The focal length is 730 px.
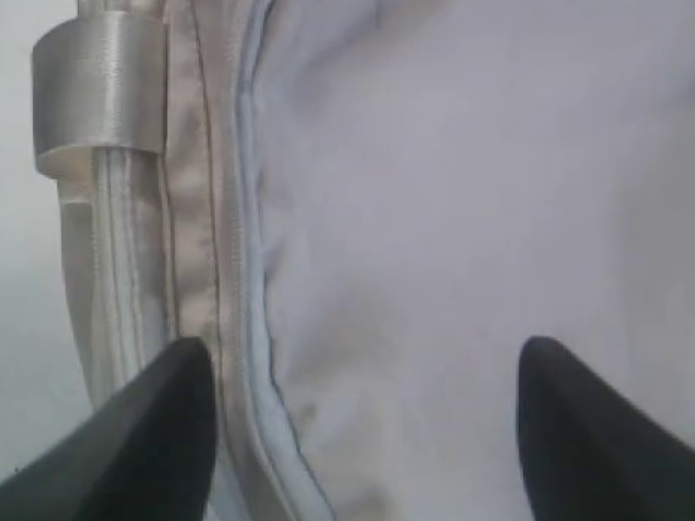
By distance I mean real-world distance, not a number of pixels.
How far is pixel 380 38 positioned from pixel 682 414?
0.19 meters

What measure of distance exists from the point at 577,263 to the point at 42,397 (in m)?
0.22

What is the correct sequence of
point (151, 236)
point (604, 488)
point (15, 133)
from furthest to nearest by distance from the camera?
point (15, 133) → point (151, 236) → point (604, 488)

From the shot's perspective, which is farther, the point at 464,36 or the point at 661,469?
the point at 464,36

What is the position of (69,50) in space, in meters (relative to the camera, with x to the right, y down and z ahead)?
(-0.071, -0.054, 0.188)

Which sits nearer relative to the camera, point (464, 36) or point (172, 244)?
point (172, 244)

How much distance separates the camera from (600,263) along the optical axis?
0.935 ft

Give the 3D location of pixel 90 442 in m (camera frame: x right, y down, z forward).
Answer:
(-0.030, 0.021, 0.088)

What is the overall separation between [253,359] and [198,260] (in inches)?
1.14

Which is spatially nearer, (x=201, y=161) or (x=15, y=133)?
(x=201, y=161)

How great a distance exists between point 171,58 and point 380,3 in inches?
2.78

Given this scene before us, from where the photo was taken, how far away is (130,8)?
0.625 feet

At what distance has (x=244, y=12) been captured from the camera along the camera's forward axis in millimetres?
186

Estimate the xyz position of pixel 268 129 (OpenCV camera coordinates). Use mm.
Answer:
(-22, -37, 207)

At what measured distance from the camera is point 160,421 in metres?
0.10

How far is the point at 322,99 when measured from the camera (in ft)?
0.74

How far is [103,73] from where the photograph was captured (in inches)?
7.15

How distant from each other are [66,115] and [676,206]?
22.8 cm

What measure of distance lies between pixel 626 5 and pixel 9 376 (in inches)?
10.86

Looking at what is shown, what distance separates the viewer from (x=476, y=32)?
244 mm

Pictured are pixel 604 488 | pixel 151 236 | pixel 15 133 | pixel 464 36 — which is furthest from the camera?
pixel 15 133

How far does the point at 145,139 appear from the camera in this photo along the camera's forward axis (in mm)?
185

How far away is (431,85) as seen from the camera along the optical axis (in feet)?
0.80
